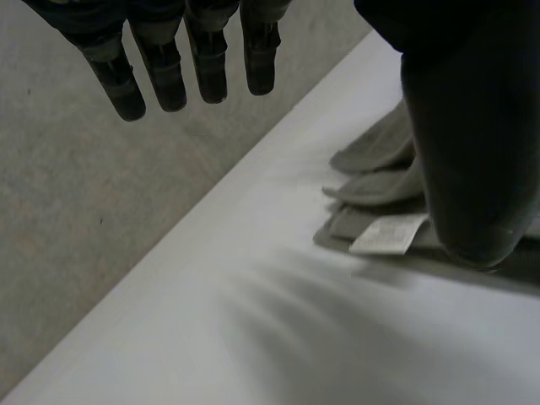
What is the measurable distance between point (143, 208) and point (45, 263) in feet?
0.578

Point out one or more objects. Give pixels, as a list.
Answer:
- label (388,234)

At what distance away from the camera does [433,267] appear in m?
0.208

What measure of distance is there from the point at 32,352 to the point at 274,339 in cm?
51.5

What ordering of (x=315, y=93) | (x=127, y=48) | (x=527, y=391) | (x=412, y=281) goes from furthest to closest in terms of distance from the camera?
(x=315, y=93), (x=127, y=48), (x=412, y=281), (x=527, y=391)

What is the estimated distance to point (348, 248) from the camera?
269 mm

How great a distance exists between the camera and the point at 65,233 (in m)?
0.552

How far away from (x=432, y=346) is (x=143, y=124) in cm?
57.7

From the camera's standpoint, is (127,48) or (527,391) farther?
(127,48)

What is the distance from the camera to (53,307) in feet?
1.805

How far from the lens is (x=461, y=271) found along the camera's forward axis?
194mm

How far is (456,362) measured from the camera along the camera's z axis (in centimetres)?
15.9

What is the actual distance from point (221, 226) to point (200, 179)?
0.213 m

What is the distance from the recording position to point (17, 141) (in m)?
0.510

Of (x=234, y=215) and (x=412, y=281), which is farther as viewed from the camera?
(x=234, y=215)

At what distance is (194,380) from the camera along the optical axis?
26.1 centimetres

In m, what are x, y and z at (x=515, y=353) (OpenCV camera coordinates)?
(0.110, 0.067, 0.148)

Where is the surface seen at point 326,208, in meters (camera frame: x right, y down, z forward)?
(0.056, 0.004, 0.338)
